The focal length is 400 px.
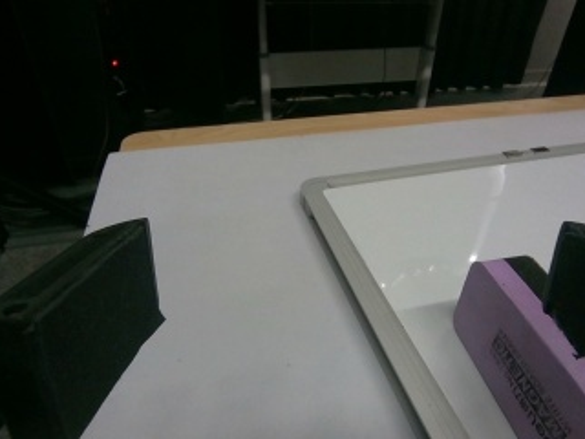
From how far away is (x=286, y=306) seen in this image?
23.6cm

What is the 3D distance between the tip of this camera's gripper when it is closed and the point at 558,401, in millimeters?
108

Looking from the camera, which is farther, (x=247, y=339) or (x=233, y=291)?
(x=233, y=291)

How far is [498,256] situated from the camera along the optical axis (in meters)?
0.262

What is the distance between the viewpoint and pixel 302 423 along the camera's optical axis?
180 millimetres

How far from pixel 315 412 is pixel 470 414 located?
7.1 centimetres

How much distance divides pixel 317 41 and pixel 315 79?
162mm

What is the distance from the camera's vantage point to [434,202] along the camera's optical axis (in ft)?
1.035

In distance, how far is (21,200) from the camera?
144.2 cm

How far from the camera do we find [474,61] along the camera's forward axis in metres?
2.175

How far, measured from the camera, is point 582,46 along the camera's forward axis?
47.35 inches

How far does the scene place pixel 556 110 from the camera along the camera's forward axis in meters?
0.549

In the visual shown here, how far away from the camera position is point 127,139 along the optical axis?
0.497 m

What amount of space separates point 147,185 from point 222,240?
110 mm

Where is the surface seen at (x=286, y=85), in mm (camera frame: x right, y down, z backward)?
(-27, -598, -1769)

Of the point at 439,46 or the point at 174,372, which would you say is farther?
the point at 439,46

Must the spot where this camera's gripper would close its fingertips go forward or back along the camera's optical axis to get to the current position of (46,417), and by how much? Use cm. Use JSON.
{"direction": "back", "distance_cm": 5.3}

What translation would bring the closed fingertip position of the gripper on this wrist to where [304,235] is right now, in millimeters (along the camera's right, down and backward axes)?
(-7, 4, -178)

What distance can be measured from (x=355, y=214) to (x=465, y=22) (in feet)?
7.233

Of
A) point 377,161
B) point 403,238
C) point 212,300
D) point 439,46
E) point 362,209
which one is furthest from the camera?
point 439,46

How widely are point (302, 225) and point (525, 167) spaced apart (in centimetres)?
22.8

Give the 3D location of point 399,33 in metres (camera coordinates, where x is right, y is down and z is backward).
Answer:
(0.488, -0.848, -1.784)

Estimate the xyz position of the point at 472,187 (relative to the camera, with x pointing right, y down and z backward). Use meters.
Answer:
(0.155, -0.027, -0.333)

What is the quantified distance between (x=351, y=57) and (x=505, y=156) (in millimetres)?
1541

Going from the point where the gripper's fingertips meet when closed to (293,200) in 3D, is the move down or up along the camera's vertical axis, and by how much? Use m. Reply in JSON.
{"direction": "up", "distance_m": 0.023}

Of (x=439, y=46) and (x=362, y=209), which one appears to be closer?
(x=362, y=209)

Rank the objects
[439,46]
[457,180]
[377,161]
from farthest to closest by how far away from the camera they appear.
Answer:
[439,46], [377,161], [457,180]
